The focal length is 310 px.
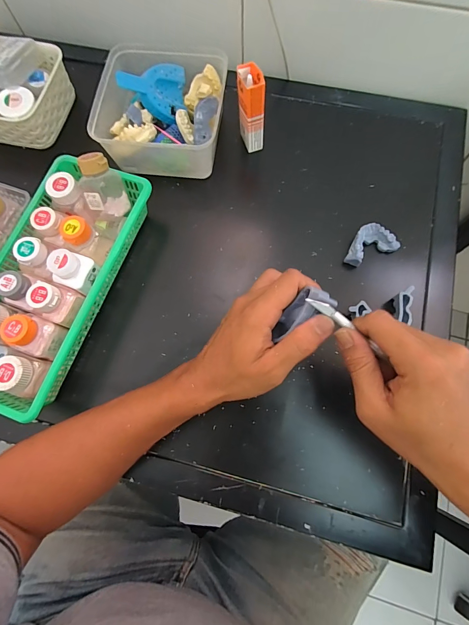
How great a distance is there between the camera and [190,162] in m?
0.422

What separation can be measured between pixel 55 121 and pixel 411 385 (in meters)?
0.575

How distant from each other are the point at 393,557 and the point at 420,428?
198mm

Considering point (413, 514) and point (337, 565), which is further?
point (337, 565)

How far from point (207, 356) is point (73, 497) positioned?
0.181m

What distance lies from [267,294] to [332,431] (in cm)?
18.8

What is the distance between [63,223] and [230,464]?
329 mm

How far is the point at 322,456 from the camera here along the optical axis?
0.347m

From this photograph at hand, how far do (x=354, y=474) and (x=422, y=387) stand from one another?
17.7 cm

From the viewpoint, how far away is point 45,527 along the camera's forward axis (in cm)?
29.8

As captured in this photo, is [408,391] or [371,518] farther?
[371,518]

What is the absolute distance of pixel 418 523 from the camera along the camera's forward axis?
32.7cm

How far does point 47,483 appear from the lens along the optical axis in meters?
0.279

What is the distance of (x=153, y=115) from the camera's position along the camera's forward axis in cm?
43.7

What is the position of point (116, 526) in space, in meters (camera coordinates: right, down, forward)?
(-0.163, 0.297, 0.436)

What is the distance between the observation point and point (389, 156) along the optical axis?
0.450 meters

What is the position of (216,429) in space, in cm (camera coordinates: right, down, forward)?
(-2.1, 13.3, 35.8)

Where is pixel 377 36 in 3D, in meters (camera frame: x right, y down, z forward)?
(0.193, -0.373, 0.424)

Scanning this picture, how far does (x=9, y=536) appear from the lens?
270mm

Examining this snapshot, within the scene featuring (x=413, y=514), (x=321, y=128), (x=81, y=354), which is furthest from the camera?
(x=321, y=128)

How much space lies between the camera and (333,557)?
43.1cm

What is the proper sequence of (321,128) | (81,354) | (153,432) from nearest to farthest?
(153,432) → (81,354) → (321,128)

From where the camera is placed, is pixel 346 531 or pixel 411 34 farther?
pixel 411 34
